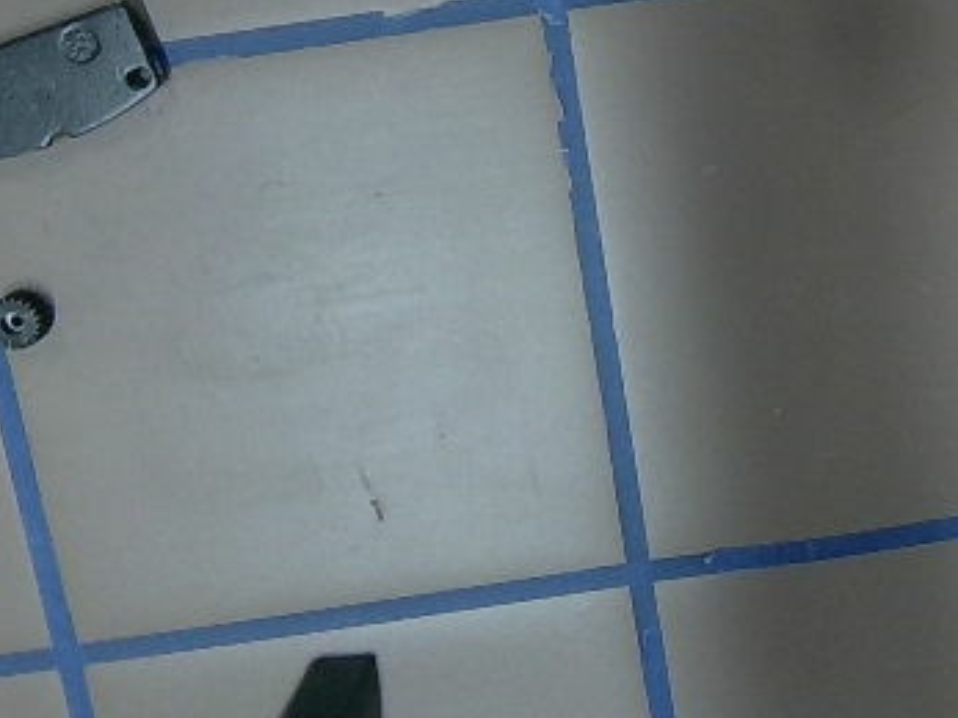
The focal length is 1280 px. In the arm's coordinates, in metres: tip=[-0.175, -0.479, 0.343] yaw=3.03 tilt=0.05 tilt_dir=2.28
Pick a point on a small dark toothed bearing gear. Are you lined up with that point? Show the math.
Small dark toothed bearing gear: at (23, 318)
Going straight down, the gripper lands at: (672, 232)
Offset right in the picture: about -0.254 m
Offset up in the picture: about -0.026 m
Picture right, in the arm's axes = (cos(yaw), sin(yaw)) = (cos(3.03), sin(3.03)) = (-0.994, 0.111)
Picture up, in the arm's axes = (-sin(yaw), cos(yaw)) = (-0.111, -0.994)
Move = offset right * picture right + offset up * picture up = -0.254 * (-0.994, 0.111) + (-0.026) * (-0.111, -0.994) = (0.255, -0.002) m
Target = tip + move = (-0.175, -0.479) + (0.255, -0.002) = (0.080, -0.481) m
Distance to move = sqrt(0.255^2 + (-0.002)^2) = 0.255 m
Lined up (within 0.02 m)? 0.255 >= 0.02, so no
